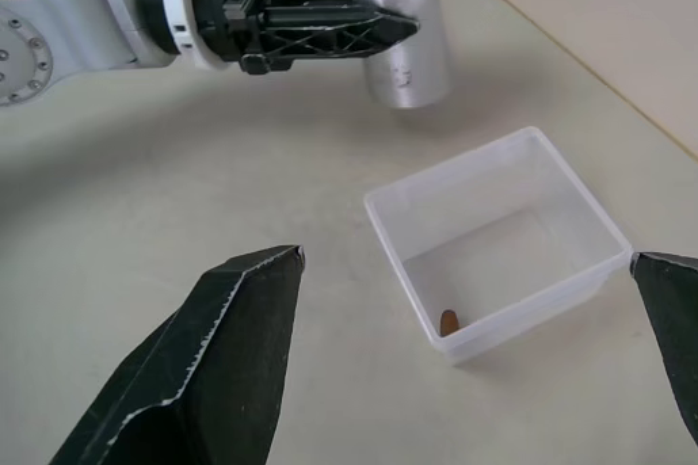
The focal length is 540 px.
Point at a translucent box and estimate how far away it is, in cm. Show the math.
Pixel: (495, 246)
Edge pixels: (461, 154), (543, 321)
Size in pixels = √((543 - 461)² + (321 - 154)²) = 186 px
True size ≈ 8.3 cm
Distance from the camera = focal length × true size / size in pixels = 540 × 8.3 / 186 = 24.1 cm
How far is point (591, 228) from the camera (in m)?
0.227
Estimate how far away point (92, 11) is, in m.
0.241
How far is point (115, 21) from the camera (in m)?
0.247
